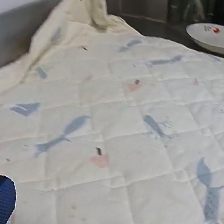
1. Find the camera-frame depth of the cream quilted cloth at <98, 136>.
about 14.0 inches
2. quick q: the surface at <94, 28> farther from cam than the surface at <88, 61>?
yep
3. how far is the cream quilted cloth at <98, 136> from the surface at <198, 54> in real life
about 13.7 inches
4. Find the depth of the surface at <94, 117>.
about 15.3 inches
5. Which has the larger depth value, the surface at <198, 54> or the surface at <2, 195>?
the surface at <198, 54>
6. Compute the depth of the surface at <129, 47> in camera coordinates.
about 23.4 inches
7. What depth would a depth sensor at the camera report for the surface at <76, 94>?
about 17.3 inches
